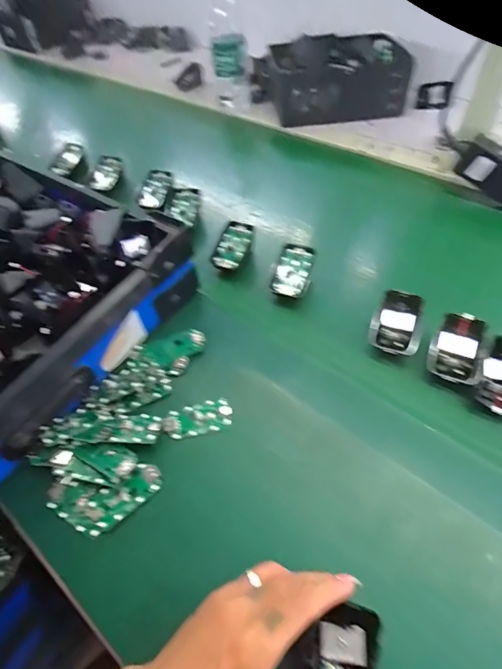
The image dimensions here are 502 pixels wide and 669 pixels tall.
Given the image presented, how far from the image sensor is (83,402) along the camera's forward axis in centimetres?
39.1

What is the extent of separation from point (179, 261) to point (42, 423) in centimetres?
21.1

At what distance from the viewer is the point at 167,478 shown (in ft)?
1.152

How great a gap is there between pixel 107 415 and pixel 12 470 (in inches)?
3.85

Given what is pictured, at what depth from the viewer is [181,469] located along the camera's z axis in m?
0.354

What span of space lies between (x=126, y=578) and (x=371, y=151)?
697 millimetres

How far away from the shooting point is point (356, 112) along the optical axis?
71.5 centimetres

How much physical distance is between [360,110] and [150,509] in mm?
742

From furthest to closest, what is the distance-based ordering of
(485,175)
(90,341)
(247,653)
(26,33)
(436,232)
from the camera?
(26,33) → (436,232) → (485,175) → (90,341) → (247,653)

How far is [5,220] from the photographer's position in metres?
0.523

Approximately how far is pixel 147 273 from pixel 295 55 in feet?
1.963

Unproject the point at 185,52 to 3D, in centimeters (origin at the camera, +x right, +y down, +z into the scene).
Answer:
(-19.3, -83.5, 114.4)

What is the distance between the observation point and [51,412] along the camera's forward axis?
36.7 centimetres

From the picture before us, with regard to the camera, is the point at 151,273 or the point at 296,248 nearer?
the point at 151,273

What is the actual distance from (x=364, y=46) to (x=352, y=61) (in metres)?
0.070

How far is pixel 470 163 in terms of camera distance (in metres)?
0.527

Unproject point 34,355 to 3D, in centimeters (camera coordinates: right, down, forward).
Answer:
(-19.4, 1.8, 34.7)

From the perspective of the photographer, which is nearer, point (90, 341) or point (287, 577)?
point (287, 577)

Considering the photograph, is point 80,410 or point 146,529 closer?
point 146,529

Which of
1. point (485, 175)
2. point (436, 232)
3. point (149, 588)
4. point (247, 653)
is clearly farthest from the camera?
point (436, 232)

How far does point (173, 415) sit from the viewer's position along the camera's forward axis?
0.384 meters

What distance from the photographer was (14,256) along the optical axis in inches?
17.09

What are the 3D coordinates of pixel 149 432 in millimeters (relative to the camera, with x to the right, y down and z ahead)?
(-95, 92, 363)
